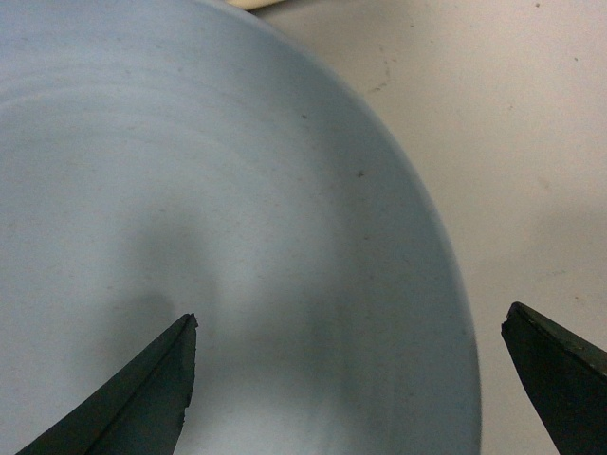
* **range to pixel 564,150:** 11.8 centimetres
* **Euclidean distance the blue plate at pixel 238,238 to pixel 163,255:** 2.3 centimetres
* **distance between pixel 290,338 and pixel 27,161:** 9.7 centimetres
